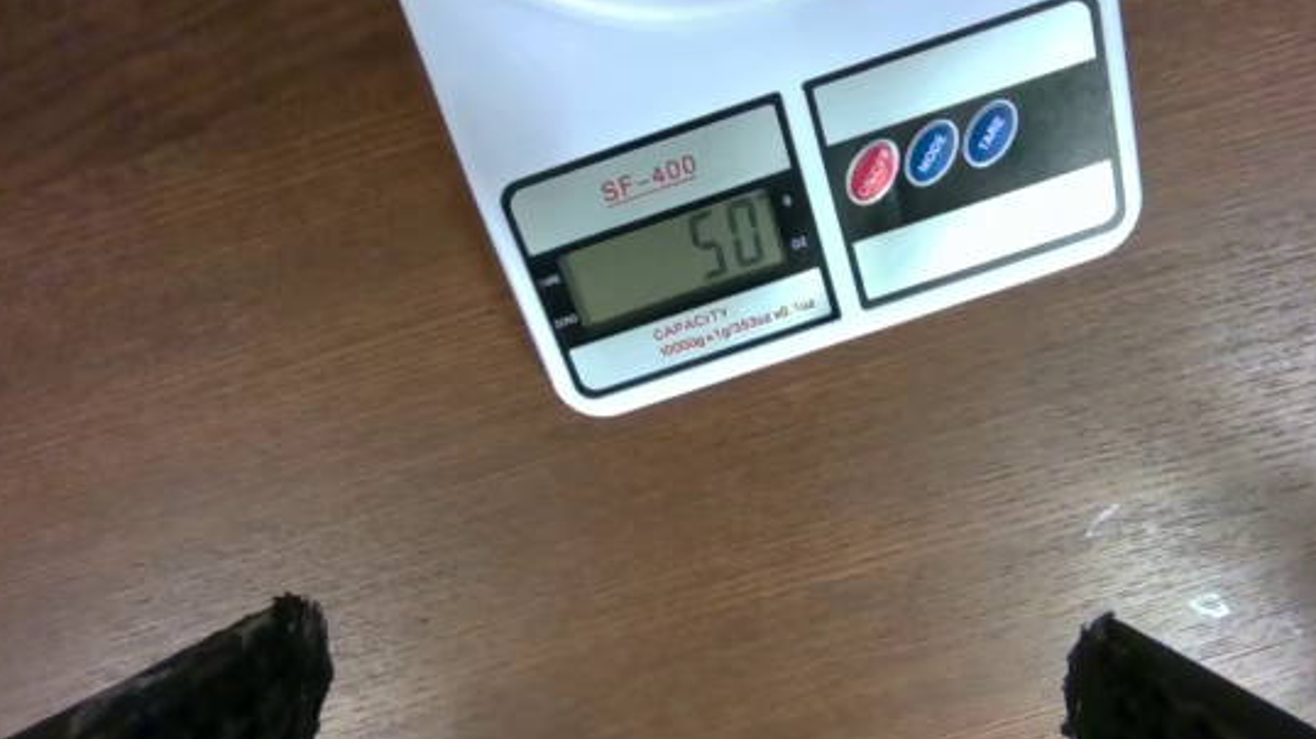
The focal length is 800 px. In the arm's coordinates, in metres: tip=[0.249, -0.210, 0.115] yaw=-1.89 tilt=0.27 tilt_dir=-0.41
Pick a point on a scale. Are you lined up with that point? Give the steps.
Scale: pixel (666, 81)
Spot straight below the gripper: (699, 415)
Offset right in the picture ≈ -0.008 m
Offset up in the picture ≈ 0.083 m
Picture right, in the arm's axes = (cos(yaw), sin(yaw)) = (cos(-1.89), sin(-1.89)) = (-0.314, -0.949)
Picture up, in the arm's axes = (-sin(yaw), cos(yaw)) = (0.949, -0.314)
Move = offset right × picture right + offset up × picture up = -0.008 × (-0.314, -0.949) + 0.083 × (0.949, -0.314) = (0.081, -0.018) m
New position = tip + move = (0.249, -0.210) + (0.081, -0.018) = (0.330, -0.228) m
Distance to move = √(0.081² + (-0.018)²) = 0.083 m
Lined up (within 0.02 m)? 0.083 ≥ 0.02, so no
